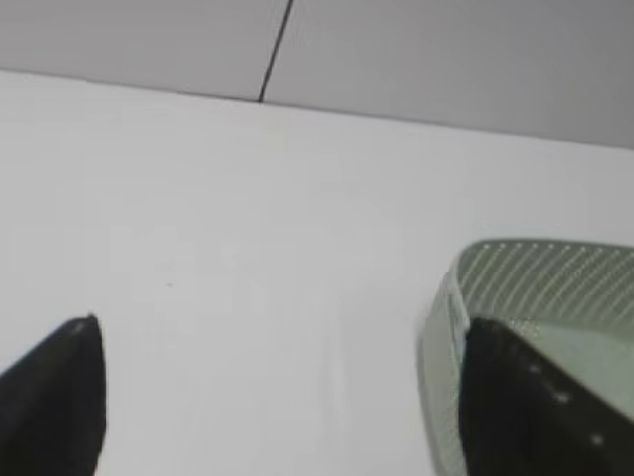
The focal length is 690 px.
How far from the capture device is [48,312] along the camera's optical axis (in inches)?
17.40

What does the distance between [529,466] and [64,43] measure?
0.529 meters

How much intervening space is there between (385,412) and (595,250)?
174 millimetres

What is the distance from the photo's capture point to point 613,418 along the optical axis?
0.296 ft

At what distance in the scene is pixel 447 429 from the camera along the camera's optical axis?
0.415m

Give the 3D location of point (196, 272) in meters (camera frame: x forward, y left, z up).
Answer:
(0.485, 0.085, -0.024)

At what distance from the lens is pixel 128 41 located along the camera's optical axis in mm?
541

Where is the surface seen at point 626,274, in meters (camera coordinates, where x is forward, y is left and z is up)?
(0.490, -0.208, -0.023)

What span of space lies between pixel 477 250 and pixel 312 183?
15.5 centimetres

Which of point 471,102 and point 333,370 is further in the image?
point 471,102

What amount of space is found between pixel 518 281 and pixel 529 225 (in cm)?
10.8

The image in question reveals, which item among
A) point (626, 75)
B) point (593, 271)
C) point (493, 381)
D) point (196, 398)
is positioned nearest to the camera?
point (493, 381)

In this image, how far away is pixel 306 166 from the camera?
1.864 ft

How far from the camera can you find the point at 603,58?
0.606 meters

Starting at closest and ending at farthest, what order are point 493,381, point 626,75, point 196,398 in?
point 493,381 → point 196,398 → point 626,75

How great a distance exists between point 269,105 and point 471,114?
0.621ft

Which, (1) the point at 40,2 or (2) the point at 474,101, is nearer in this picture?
(1) the point at 40,2

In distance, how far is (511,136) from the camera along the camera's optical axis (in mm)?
661

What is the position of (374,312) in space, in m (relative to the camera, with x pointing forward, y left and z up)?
(0.503, -0.040, -0.052)

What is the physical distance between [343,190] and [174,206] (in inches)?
5.43

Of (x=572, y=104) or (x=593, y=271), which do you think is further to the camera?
(x=572, y=104)

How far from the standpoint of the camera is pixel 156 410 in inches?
16.71

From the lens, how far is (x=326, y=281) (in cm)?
50.9
